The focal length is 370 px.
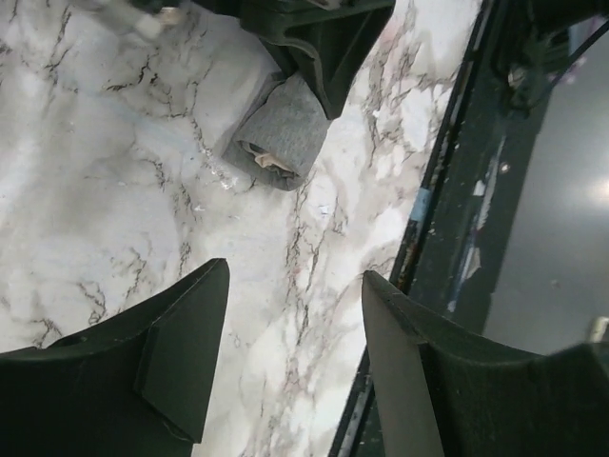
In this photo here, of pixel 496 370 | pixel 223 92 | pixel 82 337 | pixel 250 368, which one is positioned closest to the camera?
pixel 496 370

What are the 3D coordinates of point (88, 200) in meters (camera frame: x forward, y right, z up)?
(0.201, -0.119, 0.018)

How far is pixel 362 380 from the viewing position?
314mm

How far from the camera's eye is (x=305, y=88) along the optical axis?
22.4 centimetres

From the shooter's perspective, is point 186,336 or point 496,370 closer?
point 496,370

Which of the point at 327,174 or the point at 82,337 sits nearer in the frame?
the point at 82,337

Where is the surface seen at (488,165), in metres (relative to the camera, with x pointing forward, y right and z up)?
(0.390, 0.191, 0.071)

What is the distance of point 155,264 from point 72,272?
1.67 inches

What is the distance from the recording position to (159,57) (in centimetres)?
21.6

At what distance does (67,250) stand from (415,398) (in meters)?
0.193

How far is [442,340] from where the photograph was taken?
8.2 centimetres

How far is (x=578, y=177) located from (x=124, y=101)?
0.546 meters

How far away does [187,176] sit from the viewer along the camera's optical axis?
22.9cm

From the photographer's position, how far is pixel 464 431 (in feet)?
0.197

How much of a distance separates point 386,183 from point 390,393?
0.759 ft

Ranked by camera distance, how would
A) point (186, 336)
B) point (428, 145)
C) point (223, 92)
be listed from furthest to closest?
point (428, 145) > point (223, 92) > point (186, 336)

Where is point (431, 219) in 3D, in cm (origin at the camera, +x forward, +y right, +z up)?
(35.2, 11.8, 1.3)

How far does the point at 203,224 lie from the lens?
236 mm

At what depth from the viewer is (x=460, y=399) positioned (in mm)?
61

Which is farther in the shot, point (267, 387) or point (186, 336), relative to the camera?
point (267, 387)

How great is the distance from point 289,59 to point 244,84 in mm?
39

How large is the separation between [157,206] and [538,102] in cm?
42.8

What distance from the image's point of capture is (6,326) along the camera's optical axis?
0.186 m
